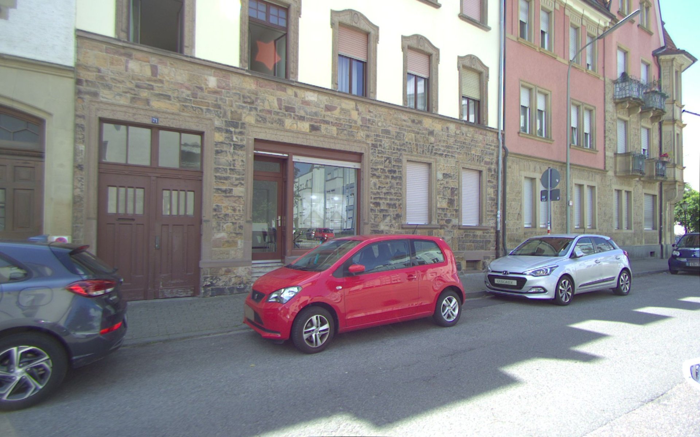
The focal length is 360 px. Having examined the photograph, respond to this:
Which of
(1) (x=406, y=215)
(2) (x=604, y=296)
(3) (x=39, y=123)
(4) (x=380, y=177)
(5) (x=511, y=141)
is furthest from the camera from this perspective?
(5) (x=511, y=141)

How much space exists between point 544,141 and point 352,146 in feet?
30.1

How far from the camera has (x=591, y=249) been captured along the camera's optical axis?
842 centimetres

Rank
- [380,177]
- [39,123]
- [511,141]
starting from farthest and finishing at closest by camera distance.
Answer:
[511,141] > [380,177] > [39,123]

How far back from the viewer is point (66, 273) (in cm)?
342

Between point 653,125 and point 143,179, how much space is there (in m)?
24.4

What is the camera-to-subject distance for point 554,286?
24.3 ft

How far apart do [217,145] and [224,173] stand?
588 mm

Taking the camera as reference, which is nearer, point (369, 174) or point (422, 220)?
point (369, 174)

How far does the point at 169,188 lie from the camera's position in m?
7.47

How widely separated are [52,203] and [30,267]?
3739 millimetres

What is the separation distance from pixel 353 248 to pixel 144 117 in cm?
516

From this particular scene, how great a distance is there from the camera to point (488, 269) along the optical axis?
27.1 ft

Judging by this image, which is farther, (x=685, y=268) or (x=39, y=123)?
(x=685, y=268)

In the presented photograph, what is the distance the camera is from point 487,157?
12.4 meters

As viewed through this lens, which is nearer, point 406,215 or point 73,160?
point 73,160

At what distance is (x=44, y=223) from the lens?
6.24 m

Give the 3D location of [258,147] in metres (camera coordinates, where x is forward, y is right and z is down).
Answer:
(8.38, -2.20, -1.65)

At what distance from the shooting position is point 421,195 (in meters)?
11.0

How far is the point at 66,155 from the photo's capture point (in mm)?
6343

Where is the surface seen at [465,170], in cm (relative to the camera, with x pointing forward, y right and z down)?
(1205, 377, -162)

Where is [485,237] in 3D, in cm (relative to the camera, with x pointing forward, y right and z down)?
(1228, 455, 54)

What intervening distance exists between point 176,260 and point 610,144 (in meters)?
19.2
